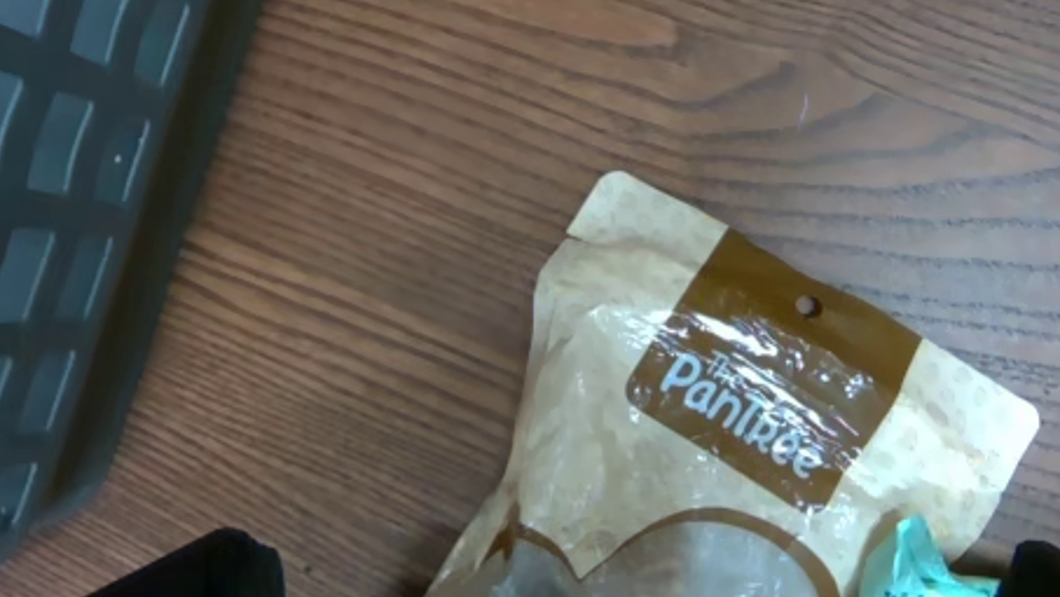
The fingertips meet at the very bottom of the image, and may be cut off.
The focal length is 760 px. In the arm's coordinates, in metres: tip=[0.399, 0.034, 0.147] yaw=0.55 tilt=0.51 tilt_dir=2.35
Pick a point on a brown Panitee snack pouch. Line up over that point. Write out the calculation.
Brown Panitee snack pouch: pixel (752, 422)
Going straight down, the gripper lands at: (685, 439)
Offset right in the image ≈ 0.020 m
Offset up in the image ≈ 0.005 m
Image right, in the arm's axes = (cos(yaw), sin(yaw)) = (cos(0.55), sin(0.55)) = (0.853, 0.523)
Image up, in the arm's axes = (-sin(yaw), cos(yaw)) = (-0.523, 0.853)
Move = offset right × image right + offset up × image up = 0.020 × (0.853, 0.523) + 0.005 × (-0.523, 0.853) = (0.014, 0.015) m
New position = tip + move = (0.399, 0.034) + (0.014, 0.015) = (0.413, 0.049) m
Distance to move = √(0.014² + 0.015²) = 0.021 m
Lined up to begin with (within 0.02 m)? 0.021 ≥ 0.02, so no
